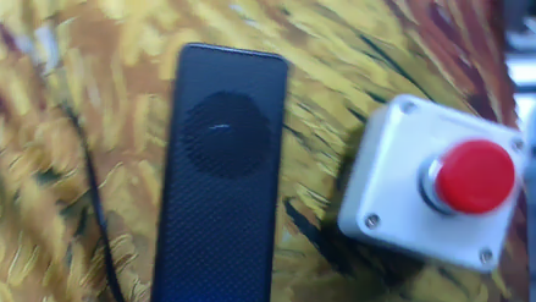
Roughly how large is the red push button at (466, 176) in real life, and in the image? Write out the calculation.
True size ≈ 3.3 cm
Opposite edges: (436, 176), (515, 176)
Apparent size = 515 - 436 = 79 px
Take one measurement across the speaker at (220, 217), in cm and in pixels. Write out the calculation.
True size ≈ 5.5 cm
Opposite edges: (161, 213), (274, 222)
Apparent size = √((274 - 161)² + (222 - 213)²) = 113 px
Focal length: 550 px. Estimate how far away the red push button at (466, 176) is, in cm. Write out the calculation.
Distance from the camera = focal length × true size / apparent size = 550 × 3.3 / 79 = 23.0 cm
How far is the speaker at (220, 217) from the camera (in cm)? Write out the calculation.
Distance from the camera = focal length × true size / apparent size = 550 × 5.5 / 113 = 26.8 cm
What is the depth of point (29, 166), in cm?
30.8
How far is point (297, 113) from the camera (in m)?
0.33
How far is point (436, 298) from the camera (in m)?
0.33
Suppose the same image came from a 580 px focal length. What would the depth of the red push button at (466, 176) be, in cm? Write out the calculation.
Distance from the camera = focal length × true size / apparent size = 580 × 3.3 / 79 = 24.2 cm
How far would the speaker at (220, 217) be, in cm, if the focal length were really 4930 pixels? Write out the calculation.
Distance from the camera = focal length × true size / apparent size = 4930 × 5.5 / 113 = 240.0 cm
